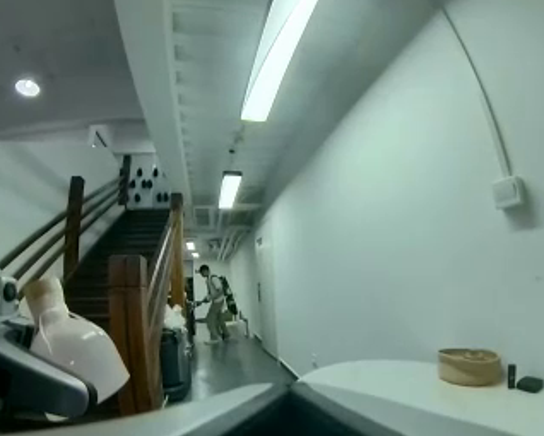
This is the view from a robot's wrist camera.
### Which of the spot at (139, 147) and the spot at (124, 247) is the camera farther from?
spot at (139, 147)

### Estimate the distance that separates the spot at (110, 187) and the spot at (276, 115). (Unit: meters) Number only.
3.9

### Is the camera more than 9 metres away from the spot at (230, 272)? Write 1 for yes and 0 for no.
0

